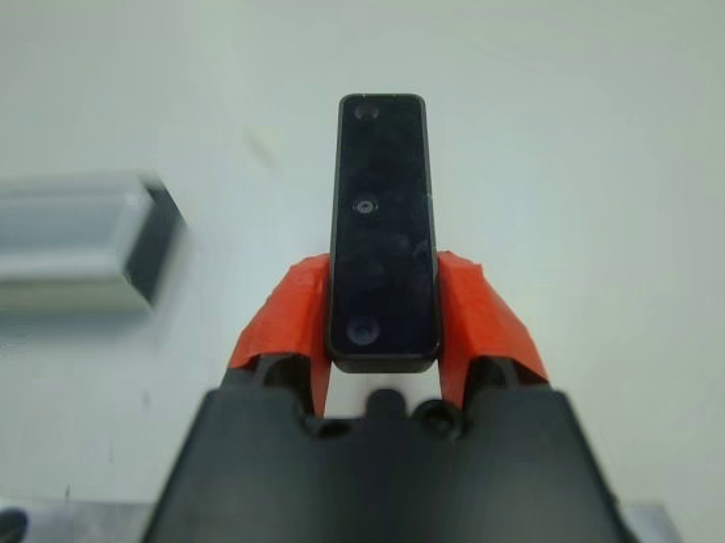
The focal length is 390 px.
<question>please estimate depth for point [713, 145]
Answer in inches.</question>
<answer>Point [713, 145] sits about 7.4 in away.</answer>
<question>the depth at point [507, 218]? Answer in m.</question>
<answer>Close to 0.167 m.</answer>
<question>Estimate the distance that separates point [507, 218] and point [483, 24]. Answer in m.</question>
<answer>I get 0.179 m.</answer>
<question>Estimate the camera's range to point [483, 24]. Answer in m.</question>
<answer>That's 0.272 m.</answer>
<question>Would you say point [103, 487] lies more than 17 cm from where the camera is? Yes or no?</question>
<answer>No.</answer>
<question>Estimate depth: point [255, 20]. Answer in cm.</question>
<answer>About 29.1 cm from the camera.</answer>
